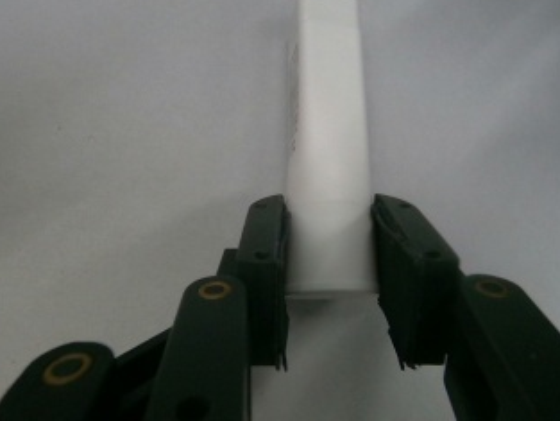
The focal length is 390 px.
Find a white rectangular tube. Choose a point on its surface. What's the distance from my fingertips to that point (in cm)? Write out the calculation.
Where the fingertips would meet: pixel (321, 232), depth ≈ 11.4 cm
White rectangular tube: pixel (328, 192), depth ≈ 8.4 cm
Ahead = object depth - fingertip depth = 8.4 - 11.4 = -3.0 cm
Right of the fingertips ≈ -0.1 cm
Down from the fingertips ≈ -1.0 cm
Total distance = √(ahead² + right² + down²) = √((-3.0)² + (-0.1)² + (-1.0)²) = 3.2 cm
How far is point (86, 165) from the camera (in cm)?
11.3
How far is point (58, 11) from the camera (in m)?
0.13
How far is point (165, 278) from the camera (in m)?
0.11
